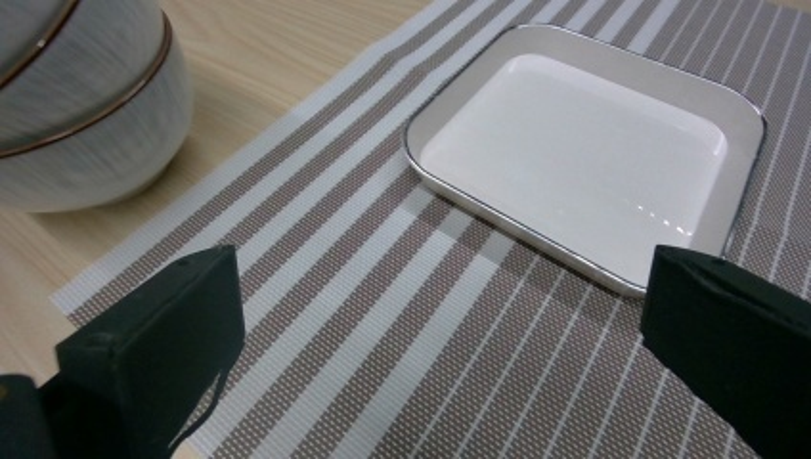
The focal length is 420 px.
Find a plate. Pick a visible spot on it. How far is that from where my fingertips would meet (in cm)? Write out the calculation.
Where the fingertips would meet: at (437, 253), depth ≈ 11.2 cm
Plate: at (591, 148), depth ≈ 22.4 cm
Forward = object depth - fingertip depth = 22.4 - 11.2 = 11.2 cm
Right of the fingertips ≈ 9.3 cm
Down from the fingertips ≈ -5.0 cm
Straight-line distance = √(forward² + right² + down²) = √(11.2² + 9.3² + (-5.0)²) = 15.4 cm
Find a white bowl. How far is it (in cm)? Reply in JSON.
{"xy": [94, 60], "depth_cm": 14.2}
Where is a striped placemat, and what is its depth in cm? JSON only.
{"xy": [437, 349], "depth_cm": 16.6}
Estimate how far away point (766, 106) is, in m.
0.246
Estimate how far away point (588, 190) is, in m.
0.208
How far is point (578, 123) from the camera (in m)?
0.235
